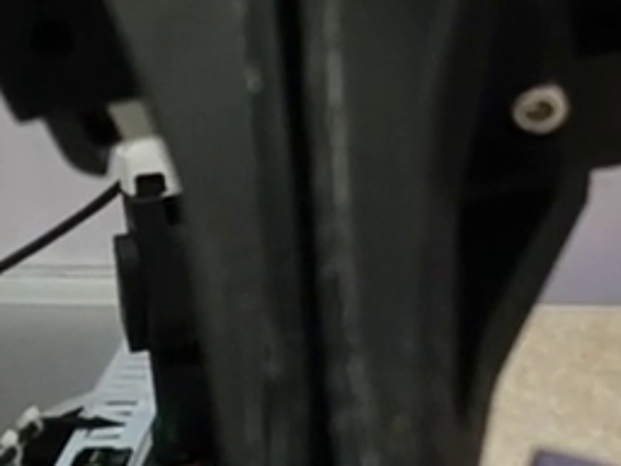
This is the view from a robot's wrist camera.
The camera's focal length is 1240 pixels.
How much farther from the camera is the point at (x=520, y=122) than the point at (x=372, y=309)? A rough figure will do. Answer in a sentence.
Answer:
The front-to-back separation from the point at (x=372, y=309) back to the point at (x=520, y=122) is 42 millimetres.
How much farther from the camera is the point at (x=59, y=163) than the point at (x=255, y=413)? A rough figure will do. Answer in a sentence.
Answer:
The front-to-back separation from the point at (x=255, y=413) back to the point at (x=59, y=163) is 704 millimetres.
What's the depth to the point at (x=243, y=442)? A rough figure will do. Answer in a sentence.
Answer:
Measured from the camera, the point at (x=243, y=442) is 94 millimetres away.
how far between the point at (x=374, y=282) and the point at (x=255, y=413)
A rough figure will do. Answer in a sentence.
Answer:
The estimated distance from the point at (x=255, y=413) to the point at (x=374, y=282) is 14 millimetres.
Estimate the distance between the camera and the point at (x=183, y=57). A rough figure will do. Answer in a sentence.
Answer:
The point at (x=183, y=57) has a depth from the camera of 109 millimetres.
